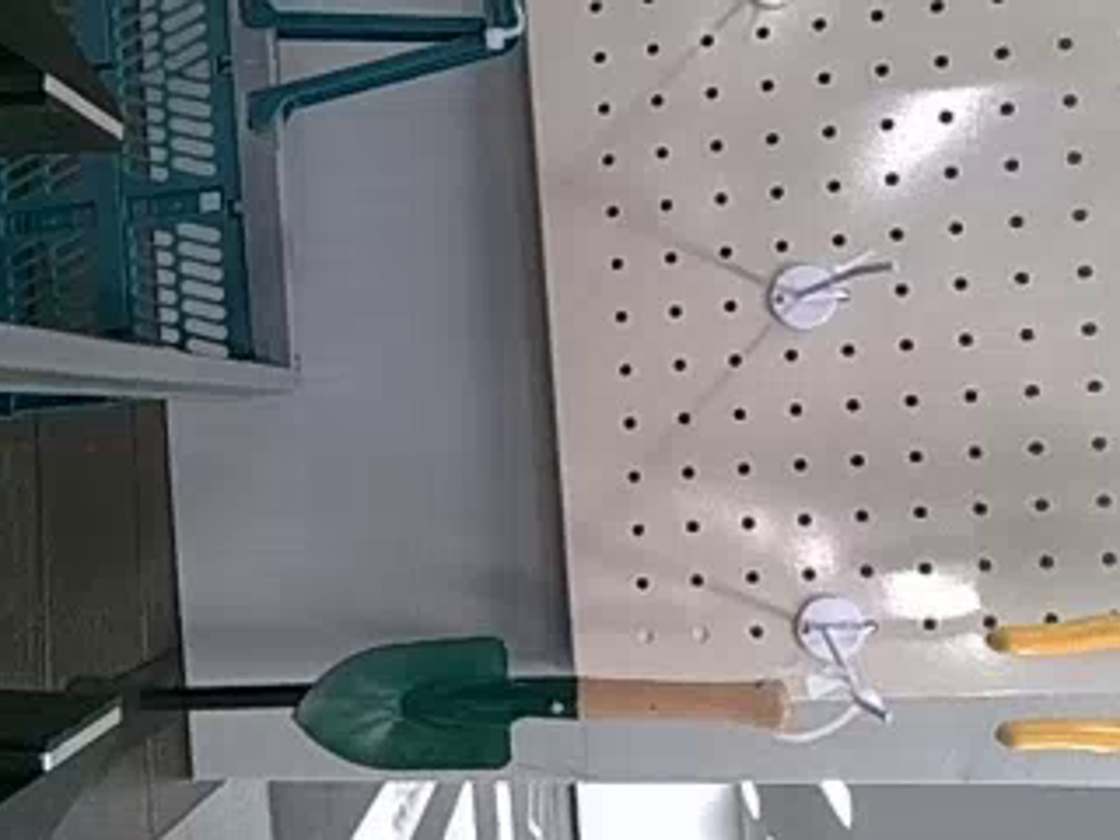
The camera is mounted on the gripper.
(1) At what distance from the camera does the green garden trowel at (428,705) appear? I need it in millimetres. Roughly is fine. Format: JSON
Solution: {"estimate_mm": 326}
